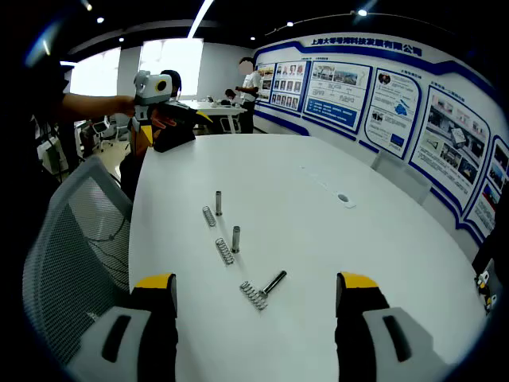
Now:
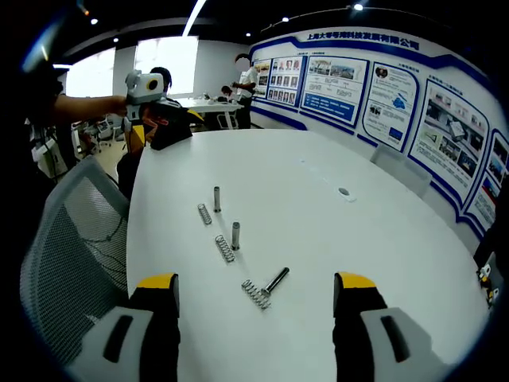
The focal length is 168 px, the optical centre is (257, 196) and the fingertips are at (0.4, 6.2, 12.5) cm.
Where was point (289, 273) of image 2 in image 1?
[287, 276]
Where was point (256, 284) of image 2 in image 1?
[254, 286]
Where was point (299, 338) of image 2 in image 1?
[295, 339]
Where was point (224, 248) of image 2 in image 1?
[224, 251]
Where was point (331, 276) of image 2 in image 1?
[332, 277]
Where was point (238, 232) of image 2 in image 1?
[239, 236]
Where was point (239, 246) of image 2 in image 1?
[239, 249]
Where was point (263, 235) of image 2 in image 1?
[262, 239]
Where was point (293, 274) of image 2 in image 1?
[290, 277]
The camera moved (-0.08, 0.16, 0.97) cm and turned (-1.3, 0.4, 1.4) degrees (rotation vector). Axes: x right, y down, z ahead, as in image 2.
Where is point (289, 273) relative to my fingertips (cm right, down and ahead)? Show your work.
In image 1: (287, 276)
Lens distortion: small
Corrected for the turn = (287, 276) rotated by (1.3, -0.4, -1.4) degrees = (287, 271)
Parallax in x = 287 - 289 = -2 px, too small to triangulate
Estimated depth ≈ 25.2 cm
Right of the camera ≈ 5.3 cm
Down from the camera ≈ 12.5 cm
Offset = (right, down, depth) - fingertips = (5.3, 12.5, 25.2) - (0.4, 6.2, 12.5) = (4.9, 6.3, 12.7) cm
Would closing now pinch that exact spot? no
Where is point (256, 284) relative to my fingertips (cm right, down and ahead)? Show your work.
In image 1: (254, 286)
Lens distortion: small
Corrected for the turn = (254, 286) rotated by (1.3, -0.4, -1.4) degrees = (255, 281)
Parallax in y = 281 - 284 = -3 px, too small to triangulate
Estimated depth ≈ 23.0 cm
Right of the camera ≈ -0.1 cm
Down from the camera ≈ 13.3 cm
Offset = (right, down, depth) - fingertips = (-0.1, 13.3, 23.0) - (0.4, 6.2, 12.5) = (-0.5, 7.1, 10.5) cm
Would closing now pinch that exact spot? no
